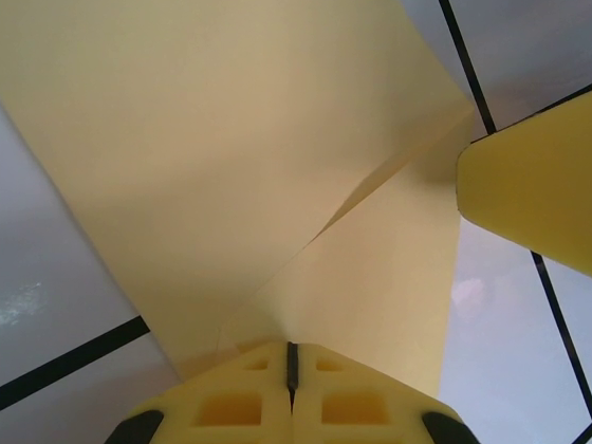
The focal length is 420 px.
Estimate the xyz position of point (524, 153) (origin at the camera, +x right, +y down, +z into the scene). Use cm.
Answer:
(4.0, -1.2, 7.3)

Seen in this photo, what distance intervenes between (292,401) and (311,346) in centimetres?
2.2

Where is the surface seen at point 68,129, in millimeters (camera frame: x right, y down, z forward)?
(-45, -18, 80)

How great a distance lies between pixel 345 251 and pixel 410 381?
1.56 inches

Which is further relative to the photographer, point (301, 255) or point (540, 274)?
point (540, 274)

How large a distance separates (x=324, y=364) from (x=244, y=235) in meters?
0.032

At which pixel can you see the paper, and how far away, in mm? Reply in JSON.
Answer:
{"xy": [215, 114], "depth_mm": 92}

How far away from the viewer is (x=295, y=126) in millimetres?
100

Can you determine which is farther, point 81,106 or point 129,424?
point 81,106

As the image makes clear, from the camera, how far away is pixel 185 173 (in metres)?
0.089

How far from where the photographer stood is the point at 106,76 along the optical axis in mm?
83

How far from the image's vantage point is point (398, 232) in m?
0.111

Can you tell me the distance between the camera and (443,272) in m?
0.116

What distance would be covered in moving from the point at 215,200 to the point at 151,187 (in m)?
0.014

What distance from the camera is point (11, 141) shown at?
7.6cm

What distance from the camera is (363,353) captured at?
0.346ft

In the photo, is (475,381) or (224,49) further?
(475,381)

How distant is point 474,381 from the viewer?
4.72 inches
